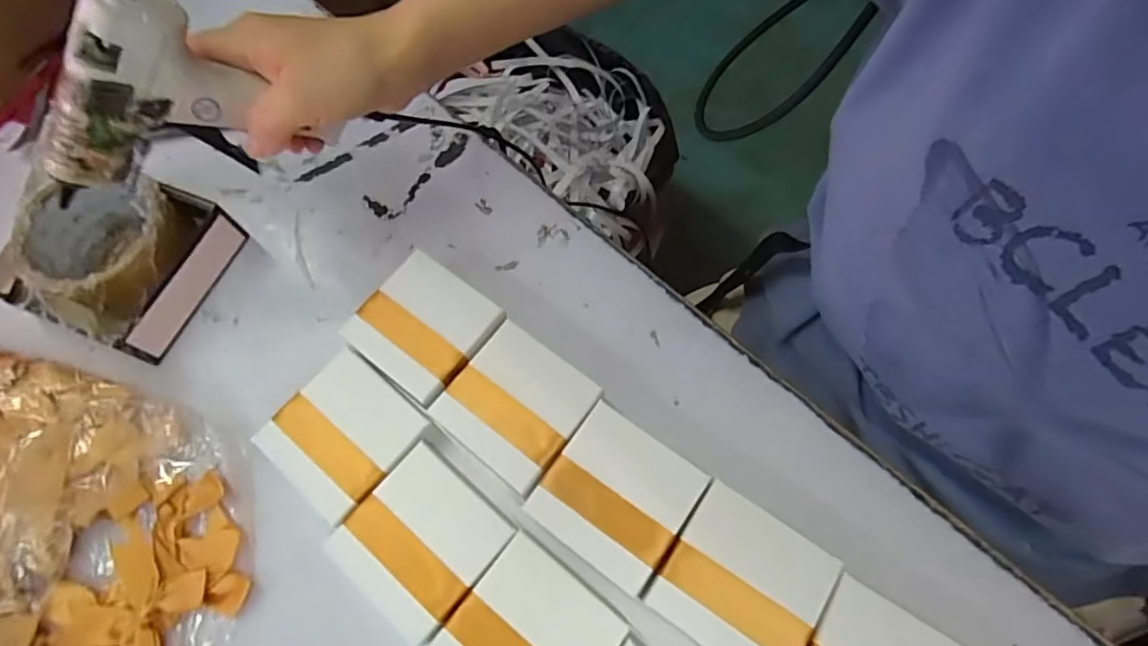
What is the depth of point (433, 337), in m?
0.328
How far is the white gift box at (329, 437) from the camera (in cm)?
31.9
